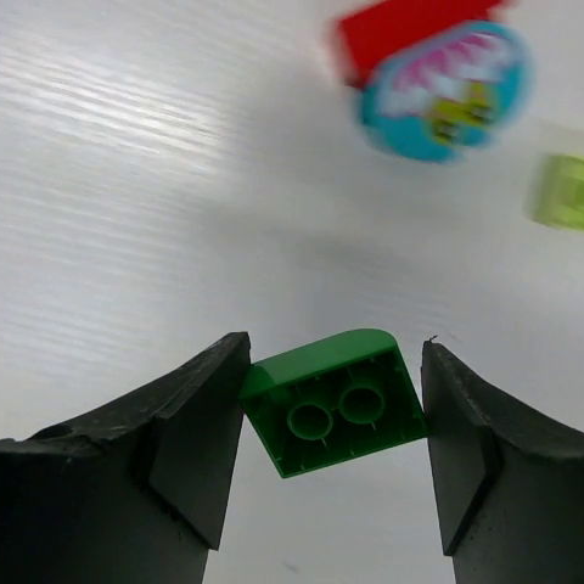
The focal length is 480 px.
How about the dark green lego, does it exceed 7.5cm across? (Y/N)
N.
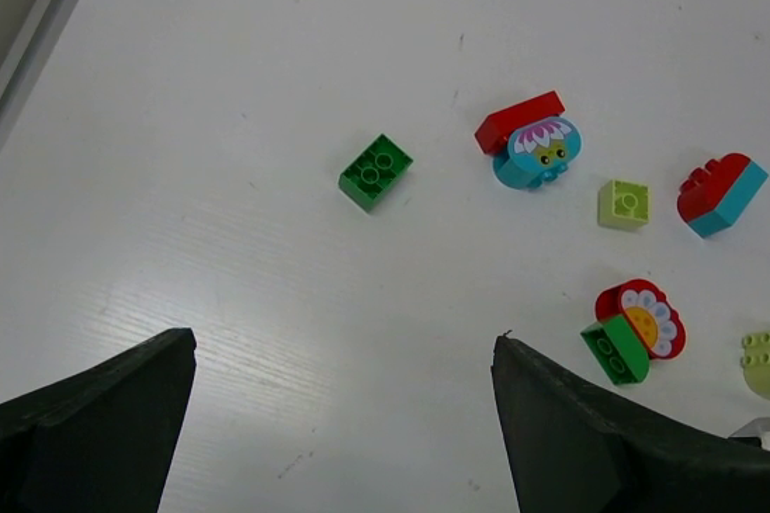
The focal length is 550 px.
How about the small green brick, does it exceed 6cm across? (Y/N)
N.
